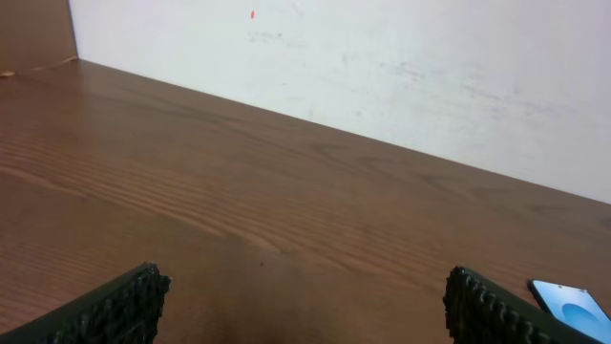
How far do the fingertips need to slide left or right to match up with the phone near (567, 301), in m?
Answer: Right 0.294 m
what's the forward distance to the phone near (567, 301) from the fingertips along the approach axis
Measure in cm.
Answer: ~17.9 cm
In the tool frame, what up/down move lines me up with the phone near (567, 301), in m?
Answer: Down 0.212 m
